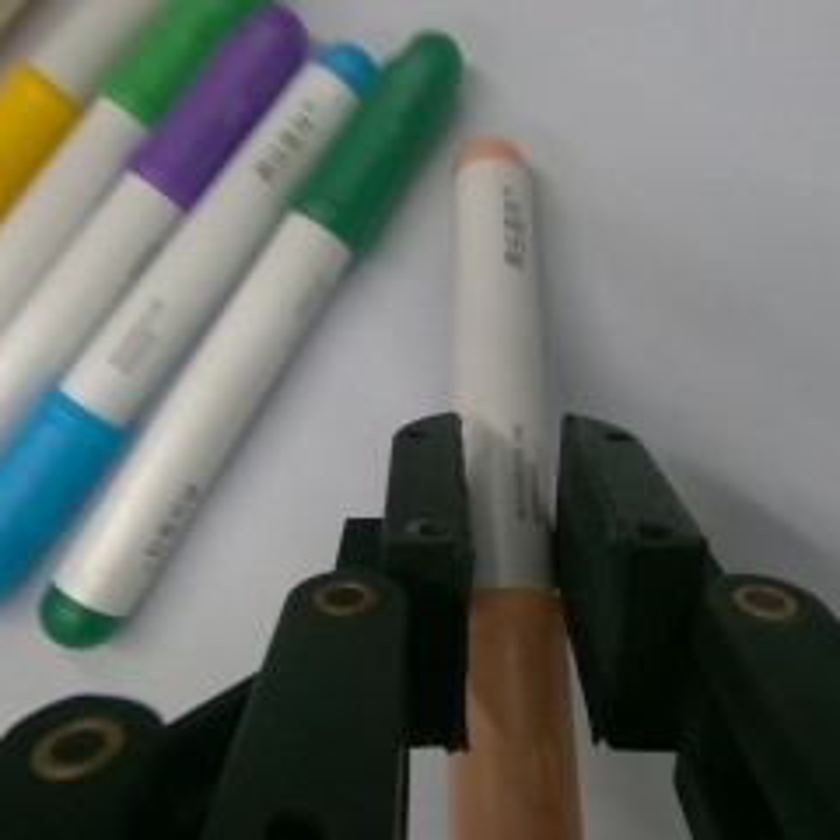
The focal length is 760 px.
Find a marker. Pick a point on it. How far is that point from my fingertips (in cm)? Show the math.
Where the fingertips would meet: pixel (493, 465), depth: about 11.2 cm
Marker: pixel (127, 540), depth: about 14.2 cm
Forward = object depth - fingertip depth = 14.2 - 11.2 = 3.0 cm
Right of the fingertips: about -6.6 cm
Down from the fingertips: about 1.6 cm
Total distance = sqrt(forward^2 + right^2 + down^2) = sqrt(3.0^2 + (-6.6)^2 + 1.6^2) = 7.4 cm
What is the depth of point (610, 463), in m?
0.088
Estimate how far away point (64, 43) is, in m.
0.168
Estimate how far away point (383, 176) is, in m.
0.151
